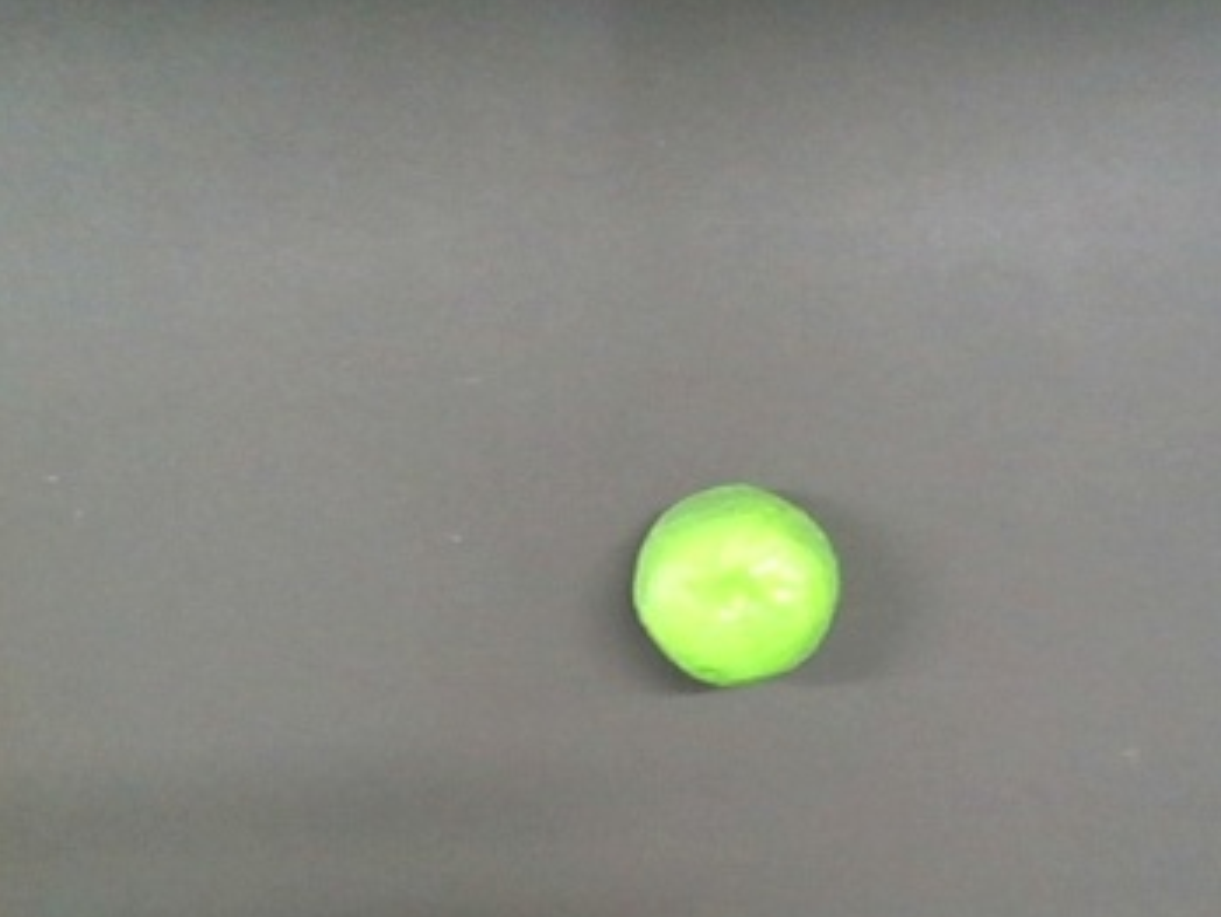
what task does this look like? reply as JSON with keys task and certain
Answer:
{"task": "probably approaching the lone round item to pick it up", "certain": false}
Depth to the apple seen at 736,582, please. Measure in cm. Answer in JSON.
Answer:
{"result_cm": 47.6}
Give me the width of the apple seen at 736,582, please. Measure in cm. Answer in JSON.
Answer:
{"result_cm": 7.3}
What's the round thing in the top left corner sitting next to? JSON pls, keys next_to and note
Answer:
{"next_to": null, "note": "the round thing is right of centre in the lower half, not top left, and nothing is beside it"}
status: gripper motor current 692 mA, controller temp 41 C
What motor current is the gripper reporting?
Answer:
The gripper motor current is 692 mA.
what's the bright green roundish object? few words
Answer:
a fruit, maybe an apple or lime
